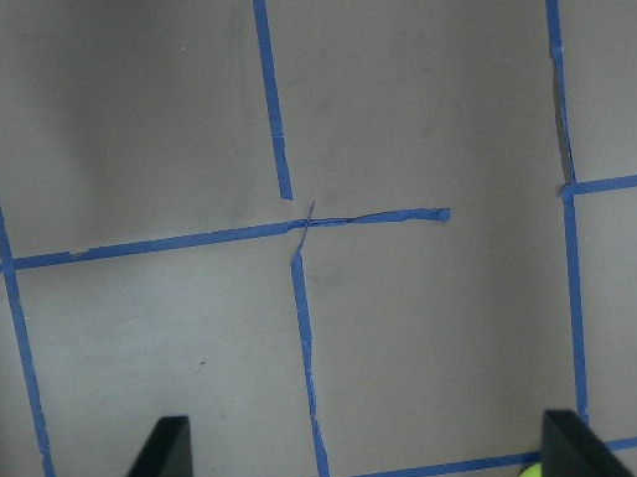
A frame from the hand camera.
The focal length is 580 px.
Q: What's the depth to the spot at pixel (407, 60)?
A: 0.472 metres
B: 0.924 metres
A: A
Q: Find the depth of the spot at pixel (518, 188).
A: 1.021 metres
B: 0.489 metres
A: B
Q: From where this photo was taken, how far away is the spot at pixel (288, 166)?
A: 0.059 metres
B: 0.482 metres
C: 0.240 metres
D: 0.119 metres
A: B
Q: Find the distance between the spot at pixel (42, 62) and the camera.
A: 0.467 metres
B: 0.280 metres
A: A
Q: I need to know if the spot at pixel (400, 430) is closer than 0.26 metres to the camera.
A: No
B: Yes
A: A
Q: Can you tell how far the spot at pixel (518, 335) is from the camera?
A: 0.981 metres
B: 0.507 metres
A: B
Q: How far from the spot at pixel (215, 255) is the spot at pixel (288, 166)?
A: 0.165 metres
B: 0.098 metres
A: B
